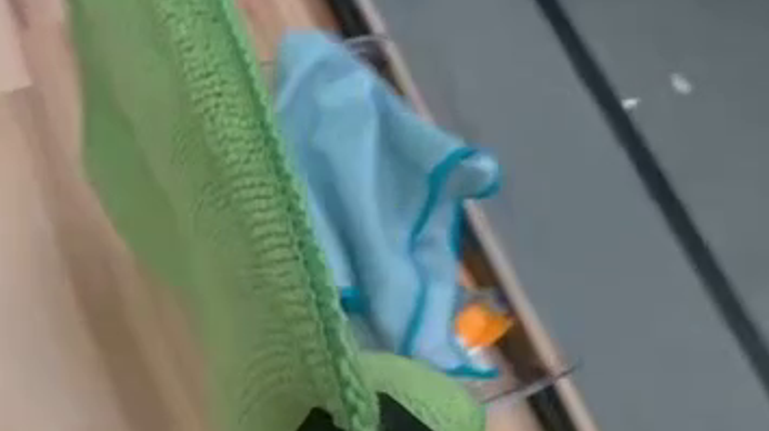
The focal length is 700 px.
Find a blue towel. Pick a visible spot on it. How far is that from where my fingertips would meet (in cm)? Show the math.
Where the fingertips would meet: at (369, 419), depth ≈ 10.9 cm
Blue towel: at (373, 187), depth ≈ 46.7 cm
Forward = object depth − fingertip depth = 46.7 − 10.9 = 35.8 cm
Right of the fingertips ≈ 3.7 cm
Down from the fingertips ≈ -9.3 cm
Straight-line distance = √(forward² + right² + down²) = √(35.8² + 3.7² + (-9.3)²) = 37.2 cm
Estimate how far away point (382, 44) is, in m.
0.603
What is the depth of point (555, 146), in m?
1.698
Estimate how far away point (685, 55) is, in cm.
191.7
